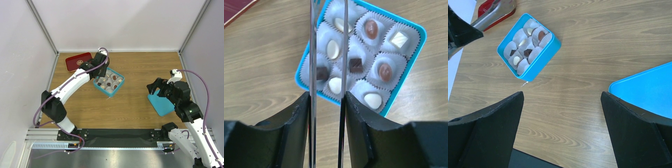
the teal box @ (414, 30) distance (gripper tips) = 212 mm
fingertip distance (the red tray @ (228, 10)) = 341 mm
